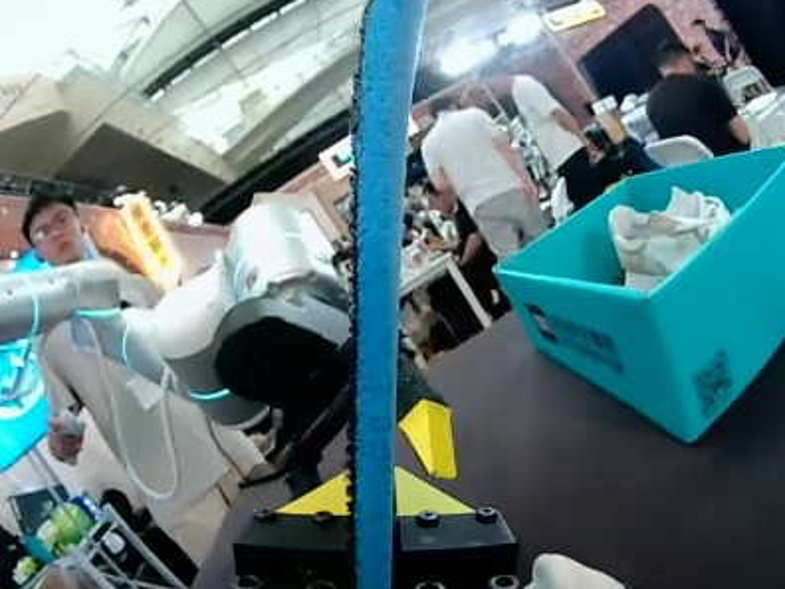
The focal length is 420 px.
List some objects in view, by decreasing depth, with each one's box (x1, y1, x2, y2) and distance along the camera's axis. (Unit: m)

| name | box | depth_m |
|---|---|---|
| white chair | [644, 137, 714, 169] | 1.389 |
| white cloth | [609, 186, 731, 292] | 0.426 |

